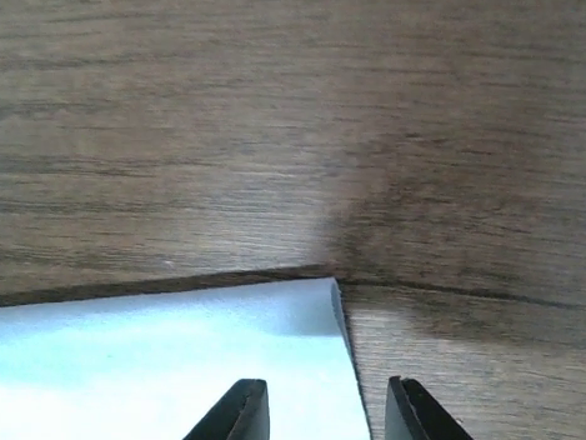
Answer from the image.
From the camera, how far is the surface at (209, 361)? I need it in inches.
Approximately 5.0 in.
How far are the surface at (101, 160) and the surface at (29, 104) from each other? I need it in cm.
The distance is about 2.2 cm.
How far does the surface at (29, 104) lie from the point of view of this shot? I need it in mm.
Approximately 119 mm.
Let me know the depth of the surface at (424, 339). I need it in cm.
11.0 cm or so.
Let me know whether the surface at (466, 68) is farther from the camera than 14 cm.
no
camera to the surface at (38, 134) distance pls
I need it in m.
The surface at (38, 134) sits about 0.121 m away.
